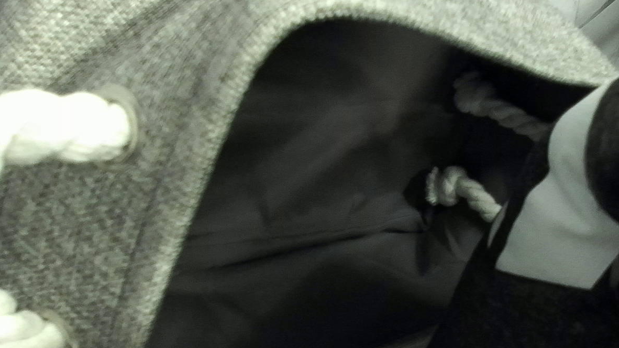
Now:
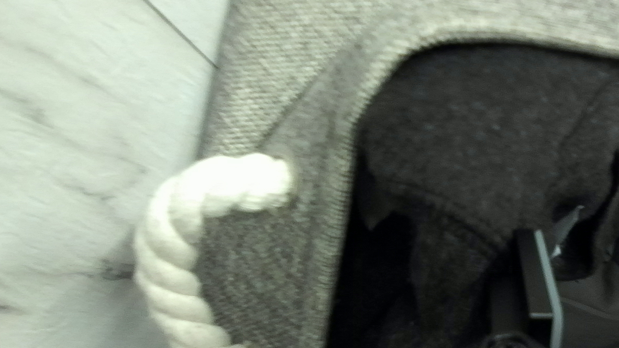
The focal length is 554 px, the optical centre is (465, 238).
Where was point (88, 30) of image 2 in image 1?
out of view
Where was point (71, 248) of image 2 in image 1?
out of view
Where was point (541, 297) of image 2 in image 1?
on the gripper
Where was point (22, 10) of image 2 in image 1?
out of view
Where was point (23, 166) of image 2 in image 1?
out of view
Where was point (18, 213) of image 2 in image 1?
out of view
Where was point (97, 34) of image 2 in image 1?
out of view
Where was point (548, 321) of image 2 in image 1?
on the gripper
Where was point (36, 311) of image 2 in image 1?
out of view
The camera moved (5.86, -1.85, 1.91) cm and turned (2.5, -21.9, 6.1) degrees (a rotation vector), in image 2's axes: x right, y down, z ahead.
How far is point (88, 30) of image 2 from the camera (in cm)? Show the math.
Same point in image 1: out of view, so can't triangulate
Depth by eye: about 19.5 cm
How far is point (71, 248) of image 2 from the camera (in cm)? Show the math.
Same point in image 1: out of view, so can't triangulate
Depth by eye: about 23.0 cm
